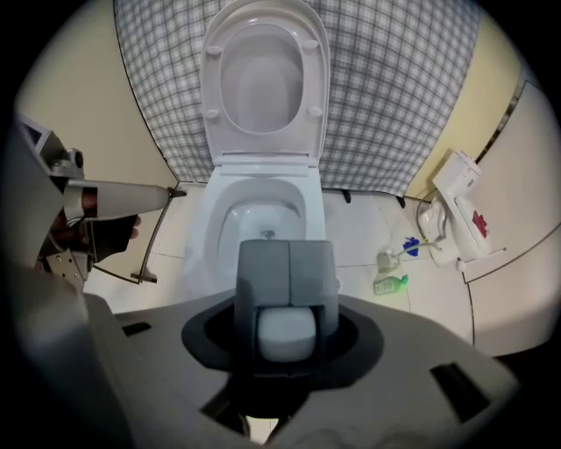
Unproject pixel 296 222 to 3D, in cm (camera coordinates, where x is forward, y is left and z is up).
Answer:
(48.2, -5.7, 0.2)

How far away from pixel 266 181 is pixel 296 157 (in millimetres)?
132

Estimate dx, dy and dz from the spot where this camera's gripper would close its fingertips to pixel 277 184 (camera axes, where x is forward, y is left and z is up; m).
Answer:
(0.320, 0.005, 0.179)

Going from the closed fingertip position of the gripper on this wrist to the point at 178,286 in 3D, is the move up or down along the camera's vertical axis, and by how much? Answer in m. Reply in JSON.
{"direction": "down", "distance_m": 0.297}

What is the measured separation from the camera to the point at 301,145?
0.388 meters

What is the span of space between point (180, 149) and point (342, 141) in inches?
40.04

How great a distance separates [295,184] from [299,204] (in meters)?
0.063

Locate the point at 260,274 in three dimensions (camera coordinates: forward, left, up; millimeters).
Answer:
(61, 10, -25)

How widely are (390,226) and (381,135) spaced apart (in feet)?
2.041

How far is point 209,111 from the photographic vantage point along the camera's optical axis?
287 millimetres

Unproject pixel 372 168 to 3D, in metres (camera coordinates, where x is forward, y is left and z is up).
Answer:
(0.736, -0.607, 0.358)

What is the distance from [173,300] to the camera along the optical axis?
1.760 ft

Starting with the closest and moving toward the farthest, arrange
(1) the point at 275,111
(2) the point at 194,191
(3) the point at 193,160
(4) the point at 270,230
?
1. (1) the point at 275,111
2. (4) the point at 270,230
3. (3) the point at 193,160
4. (2) the point at 194,191

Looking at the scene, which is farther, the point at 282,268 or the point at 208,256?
the point at 208,256

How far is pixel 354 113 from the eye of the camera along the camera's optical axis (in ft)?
1.566

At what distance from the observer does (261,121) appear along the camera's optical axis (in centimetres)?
36.8

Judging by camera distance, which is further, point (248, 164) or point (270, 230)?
point (270, 230)

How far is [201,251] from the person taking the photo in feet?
0.883

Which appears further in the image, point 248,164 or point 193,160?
point 193,160

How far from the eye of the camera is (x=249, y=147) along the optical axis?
395 mm

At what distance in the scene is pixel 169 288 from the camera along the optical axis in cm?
56.6

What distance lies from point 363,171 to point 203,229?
94.2cm

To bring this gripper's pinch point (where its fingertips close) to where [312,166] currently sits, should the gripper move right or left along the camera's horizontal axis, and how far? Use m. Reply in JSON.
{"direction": "right", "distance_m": 0.113}

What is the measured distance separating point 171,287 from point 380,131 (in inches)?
56.50

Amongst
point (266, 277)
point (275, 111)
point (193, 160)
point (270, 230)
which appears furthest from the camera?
point (193, 160)

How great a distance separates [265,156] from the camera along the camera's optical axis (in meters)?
0.412

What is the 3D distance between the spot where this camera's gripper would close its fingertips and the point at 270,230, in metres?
0.476
